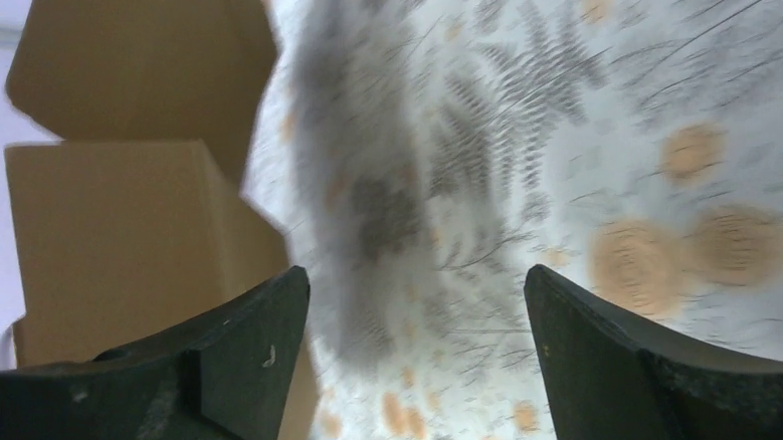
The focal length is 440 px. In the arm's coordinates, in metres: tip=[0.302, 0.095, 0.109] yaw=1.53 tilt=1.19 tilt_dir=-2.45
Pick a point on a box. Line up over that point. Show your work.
Box: pixel (144, 61)
Where the gripper would land: (609, 242)
Error right in the image ≈ -0.164 m
Error up in the image ≈ 0.095 m
Image right, in the arm's axes = (cos(yaw), sin(yaw)) = (cos(1.53), sin(1.53)) = (0.041, 0.999)
Image up, in the arm's axes = (-sin(yaw), cos(yaw)) = (-0.999, 0.041)
Move = error right · image right + error up · image up = -0.164 · (0.041, 0.999) + 0.095 · (-0.999, 0.041) = (-0.102, -0.160) m
Target = tip + move = (0.302, 0.095) + (-0.102, -0.160) = (0.200, -0.065) m
Length of the move = √((-0.102)² + (-0.160)²) = 0.190 m
Lined up before moving (within 0.02 m)? 0.190 ≥ 0.02, so no
